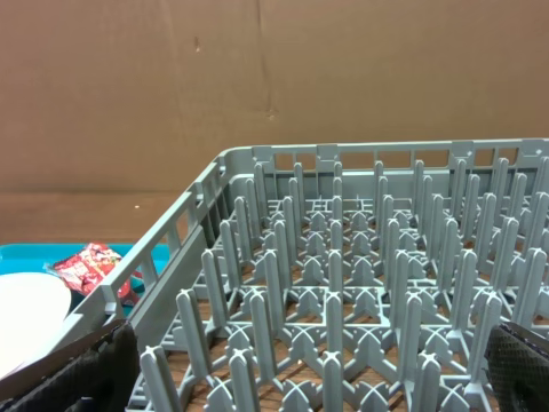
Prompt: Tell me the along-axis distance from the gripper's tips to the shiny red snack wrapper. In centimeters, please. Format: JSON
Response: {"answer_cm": 26.7}

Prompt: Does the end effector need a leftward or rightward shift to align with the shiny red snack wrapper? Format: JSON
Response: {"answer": "left"}

